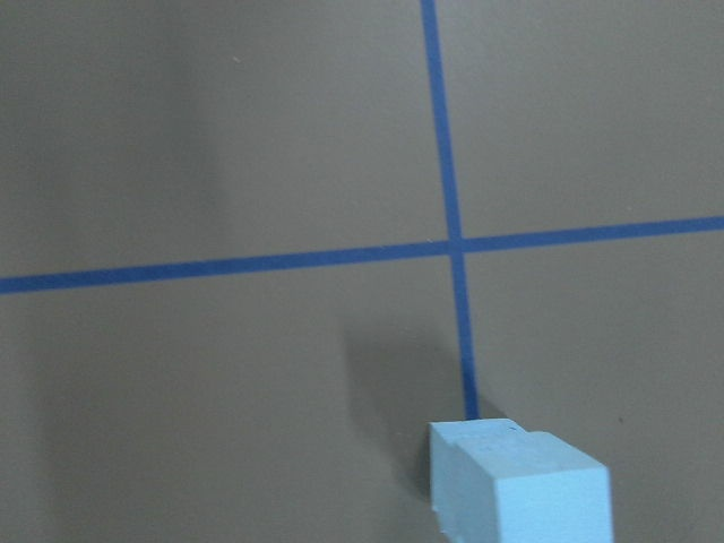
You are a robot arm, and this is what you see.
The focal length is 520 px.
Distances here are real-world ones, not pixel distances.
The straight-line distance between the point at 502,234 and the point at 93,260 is 27.3 cm.
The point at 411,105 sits 35.6 cm from the camera.
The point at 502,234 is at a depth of 36.9 cm.
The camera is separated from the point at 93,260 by 33.5 cm.
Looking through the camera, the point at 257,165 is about 34.6 cm away.
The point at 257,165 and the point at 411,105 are 11.1 cm apart.
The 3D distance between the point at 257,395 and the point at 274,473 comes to 5.5 cm.
